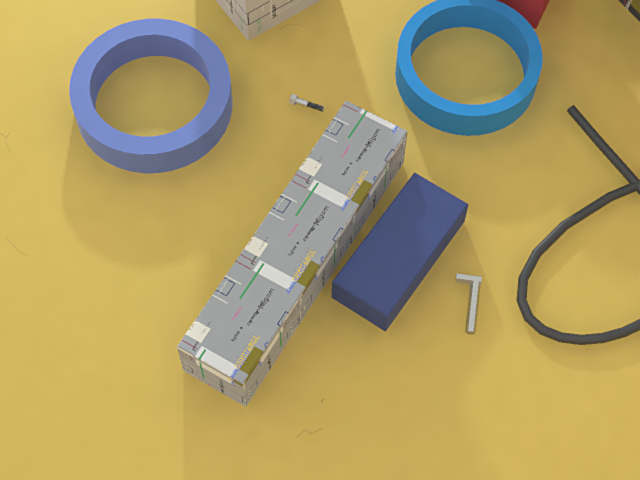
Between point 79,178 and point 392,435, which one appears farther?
point 79,178

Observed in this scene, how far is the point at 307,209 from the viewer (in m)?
0.746

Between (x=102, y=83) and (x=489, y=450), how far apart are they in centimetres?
34.2

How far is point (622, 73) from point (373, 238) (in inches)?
8.46

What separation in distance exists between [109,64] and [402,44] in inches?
7.46

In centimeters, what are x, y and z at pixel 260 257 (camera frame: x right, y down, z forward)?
(-3.4, 1.0, 73.2)

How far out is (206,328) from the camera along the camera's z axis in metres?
0.713

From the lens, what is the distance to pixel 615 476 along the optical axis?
718 mm

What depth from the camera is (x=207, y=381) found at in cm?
73.4

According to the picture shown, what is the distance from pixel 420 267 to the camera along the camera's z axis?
0.747 meters

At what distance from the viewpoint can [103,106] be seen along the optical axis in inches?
32.43

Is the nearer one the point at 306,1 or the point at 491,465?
the point at 491,465

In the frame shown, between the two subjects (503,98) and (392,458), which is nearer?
(392,458)

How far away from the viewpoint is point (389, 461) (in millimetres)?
721

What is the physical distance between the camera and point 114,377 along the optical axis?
0.743 m

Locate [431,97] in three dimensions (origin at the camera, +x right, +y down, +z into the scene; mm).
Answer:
(70, -89, 800)

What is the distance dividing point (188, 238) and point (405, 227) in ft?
0.439
